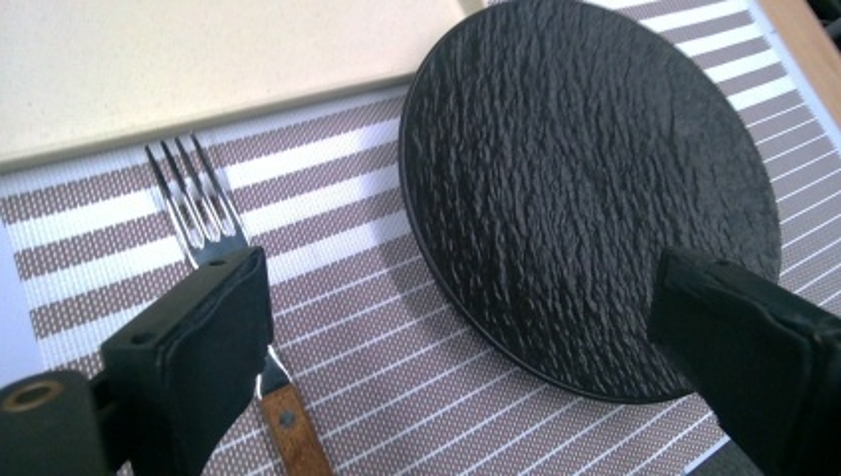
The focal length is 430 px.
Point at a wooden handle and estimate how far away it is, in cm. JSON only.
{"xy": [296, 441], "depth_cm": 15.8}
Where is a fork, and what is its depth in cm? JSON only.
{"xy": [199, 207], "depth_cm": 17.7}
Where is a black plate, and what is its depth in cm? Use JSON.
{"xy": [582, 163], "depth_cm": 22.7}
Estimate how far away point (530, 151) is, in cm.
21.9
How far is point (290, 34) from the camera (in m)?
0.210
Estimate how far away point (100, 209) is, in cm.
16.7
